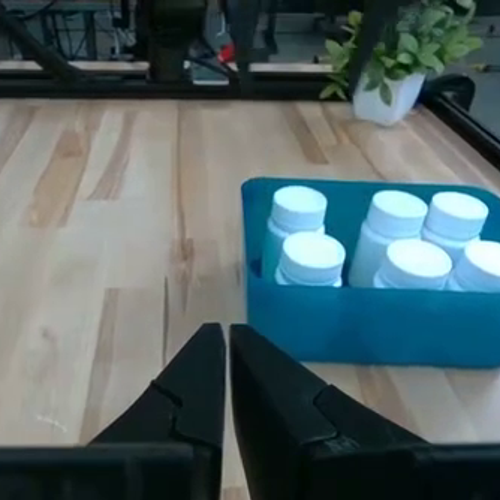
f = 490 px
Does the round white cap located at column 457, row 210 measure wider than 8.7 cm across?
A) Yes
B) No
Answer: B) No
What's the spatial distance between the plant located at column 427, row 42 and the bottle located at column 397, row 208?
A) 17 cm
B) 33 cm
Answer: B) 33 cm
